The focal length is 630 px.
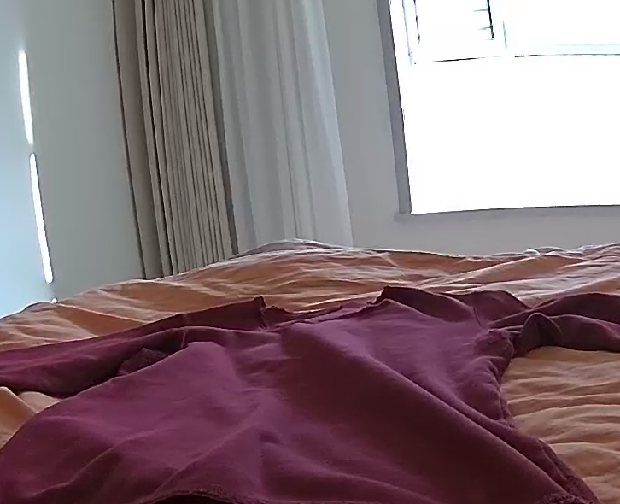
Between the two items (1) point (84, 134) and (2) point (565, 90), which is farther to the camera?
(2) point (565, 90)

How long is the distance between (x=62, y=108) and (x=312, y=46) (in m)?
1.184

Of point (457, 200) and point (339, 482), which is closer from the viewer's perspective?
point (339, 482)

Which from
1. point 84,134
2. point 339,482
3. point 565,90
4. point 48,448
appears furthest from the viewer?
point 565,90

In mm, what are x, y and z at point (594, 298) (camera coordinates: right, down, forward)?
(302, 41, 625)

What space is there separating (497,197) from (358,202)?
77.5 cm

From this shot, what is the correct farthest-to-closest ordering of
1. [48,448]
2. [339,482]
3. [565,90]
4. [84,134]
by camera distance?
[565,90]
[84,134]
[48,448]
[339,482]

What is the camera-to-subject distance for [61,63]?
267.2 cm

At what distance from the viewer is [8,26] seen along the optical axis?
7.609 feet

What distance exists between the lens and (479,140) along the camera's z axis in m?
3.333

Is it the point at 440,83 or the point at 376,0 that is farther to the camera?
the point at 440,83

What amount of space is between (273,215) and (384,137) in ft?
2.143

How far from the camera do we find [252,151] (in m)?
3.079

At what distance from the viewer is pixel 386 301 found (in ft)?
2.357

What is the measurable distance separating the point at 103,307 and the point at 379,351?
0.501 m

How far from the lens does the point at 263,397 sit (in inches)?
19.33

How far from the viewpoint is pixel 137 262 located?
3.192 meters

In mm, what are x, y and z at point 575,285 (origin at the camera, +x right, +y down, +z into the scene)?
(357, 37, 804)

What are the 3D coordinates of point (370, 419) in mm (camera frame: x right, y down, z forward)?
(41, 114, 423)

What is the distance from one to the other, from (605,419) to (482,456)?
0.126 m

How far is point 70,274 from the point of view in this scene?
2.645 meters

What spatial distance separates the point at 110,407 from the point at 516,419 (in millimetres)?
313

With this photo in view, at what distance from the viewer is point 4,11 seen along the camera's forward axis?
229.6cm
